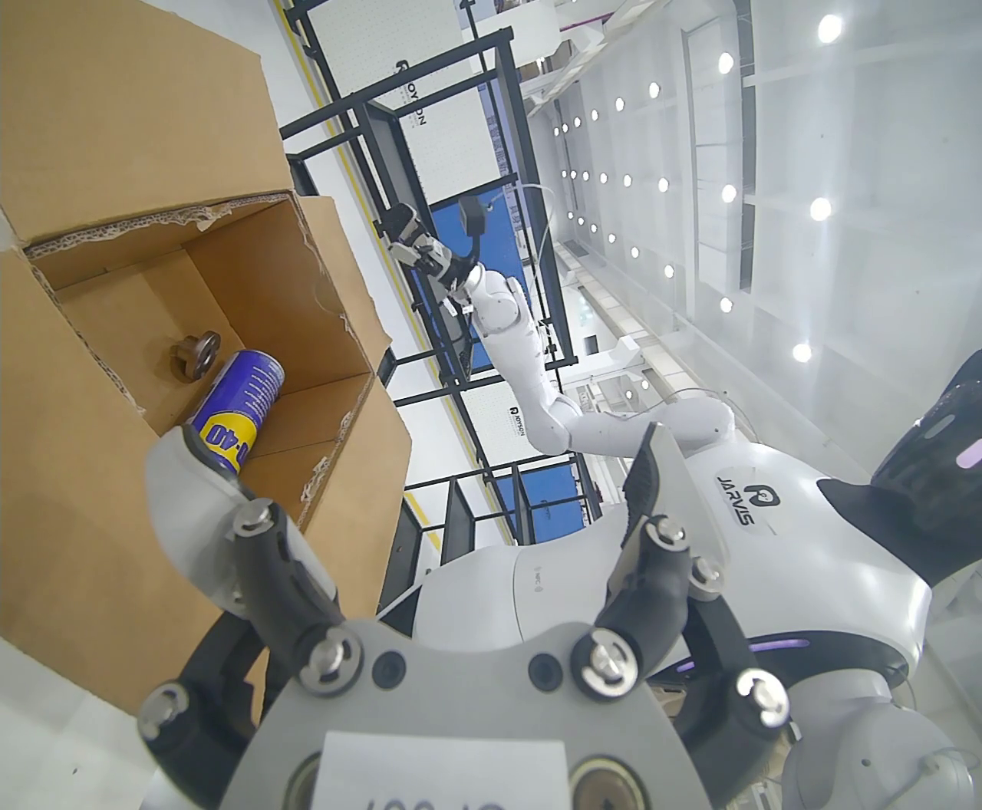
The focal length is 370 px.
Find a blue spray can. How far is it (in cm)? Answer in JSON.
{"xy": [237, 406], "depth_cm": 37.1}
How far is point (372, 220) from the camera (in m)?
3.020
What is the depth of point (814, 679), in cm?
31.8
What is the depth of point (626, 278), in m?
6.317
